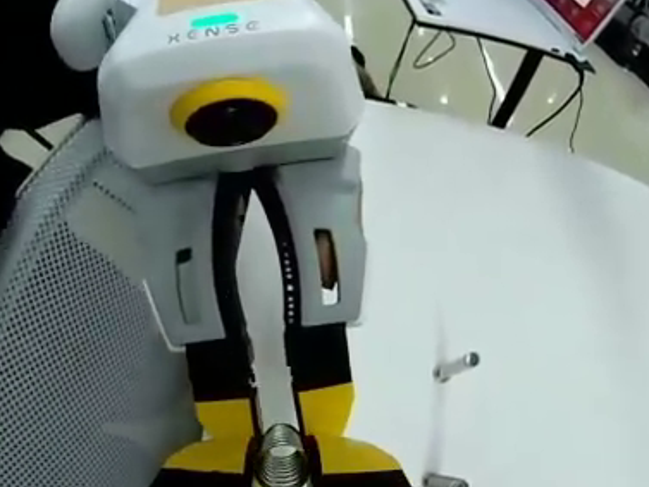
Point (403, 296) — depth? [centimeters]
32.2 centimeters.
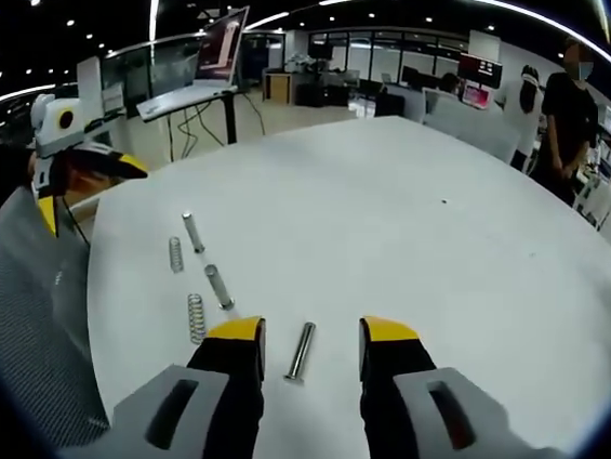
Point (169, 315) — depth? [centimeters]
20.1 centimeters.
